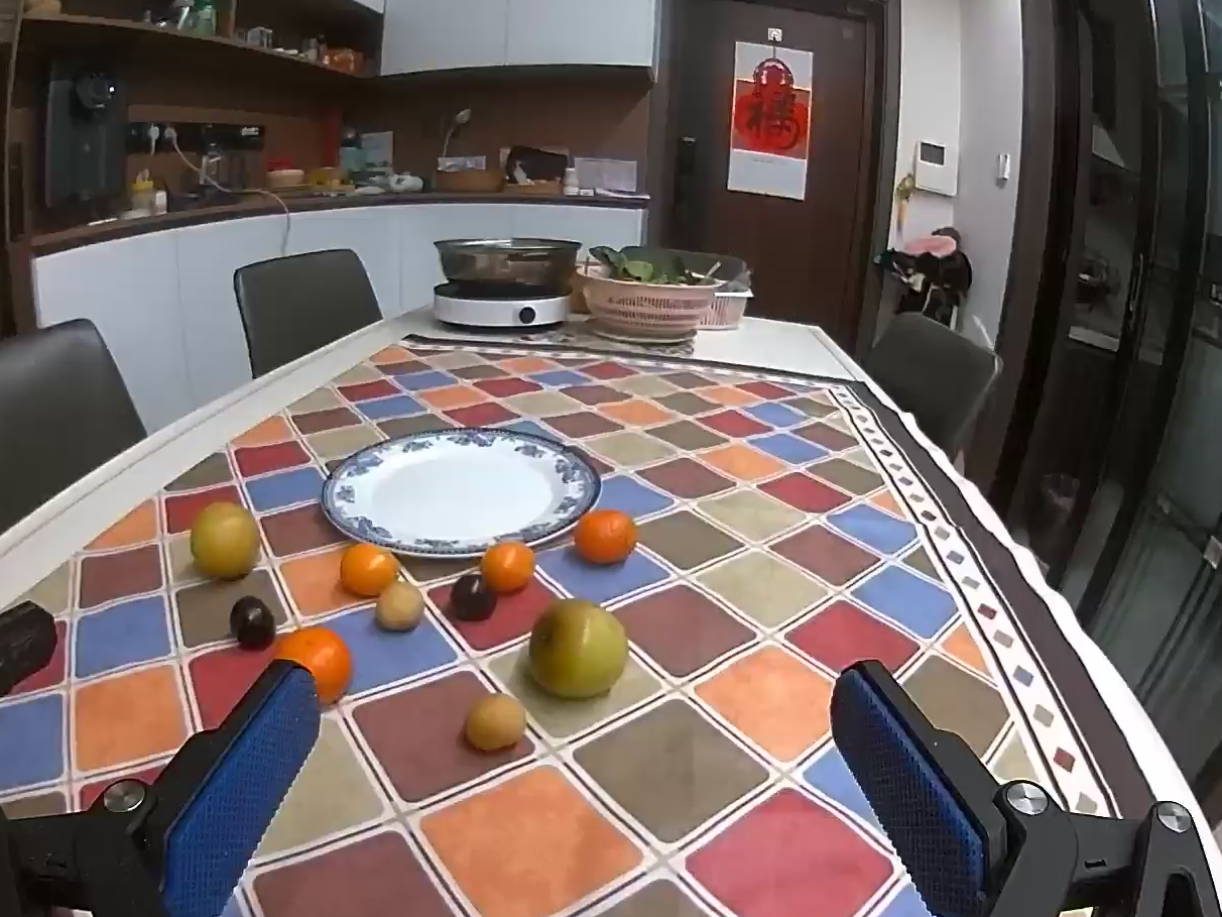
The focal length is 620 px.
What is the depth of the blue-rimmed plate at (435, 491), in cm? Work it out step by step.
True size ≈ 21.7 cm
Edges: (322, 506), (599, 480)
Size in the image = √((599 - 322)² + (506 - 480)²) = 278 px
Depth = focal length × true size / size in the image = 620 × 21.7 / 278 = 48.4 cm
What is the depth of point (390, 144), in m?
2.26
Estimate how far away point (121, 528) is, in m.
0.41
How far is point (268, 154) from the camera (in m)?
1.81
